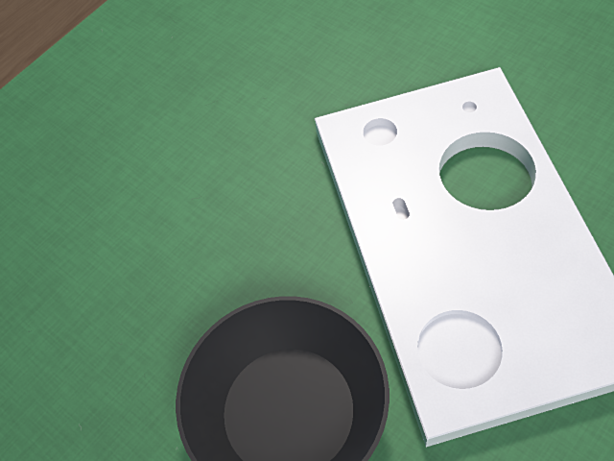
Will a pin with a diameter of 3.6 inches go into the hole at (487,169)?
no

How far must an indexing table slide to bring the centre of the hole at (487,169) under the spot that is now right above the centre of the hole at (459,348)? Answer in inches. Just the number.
3.5

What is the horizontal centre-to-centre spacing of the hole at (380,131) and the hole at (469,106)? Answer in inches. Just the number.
1.8

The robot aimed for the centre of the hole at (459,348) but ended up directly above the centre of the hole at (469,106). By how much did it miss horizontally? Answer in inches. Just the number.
4.9

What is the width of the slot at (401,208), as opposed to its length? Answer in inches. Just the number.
0.2

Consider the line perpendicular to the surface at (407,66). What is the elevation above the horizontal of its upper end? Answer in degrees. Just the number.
90

